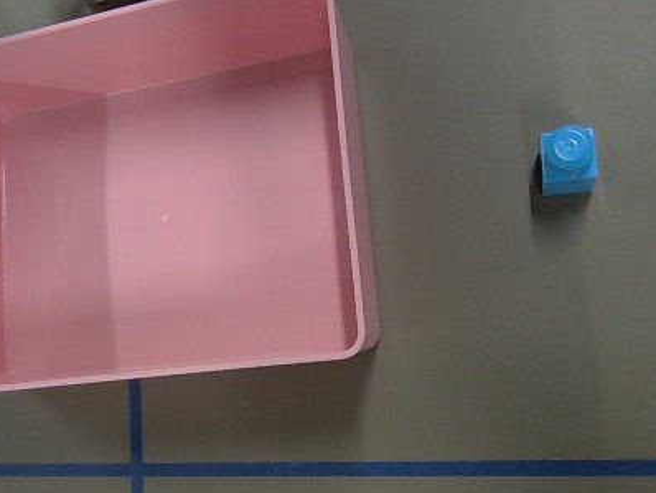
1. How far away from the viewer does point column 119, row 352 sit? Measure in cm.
Close to 57.2 centimeters.
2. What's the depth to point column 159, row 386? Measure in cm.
Point column 159, row 386 sits about 56.1 centimeters away.
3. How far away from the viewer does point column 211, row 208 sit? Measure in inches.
Maybe 22.5 inches.
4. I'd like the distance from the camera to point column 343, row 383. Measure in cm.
Roughly 52.7 centimeters from the viewpoint.
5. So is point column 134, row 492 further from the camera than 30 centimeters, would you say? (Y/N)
Y.
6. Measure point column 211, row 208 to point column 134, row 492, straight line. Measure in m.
Straight line: 0.220 meters.
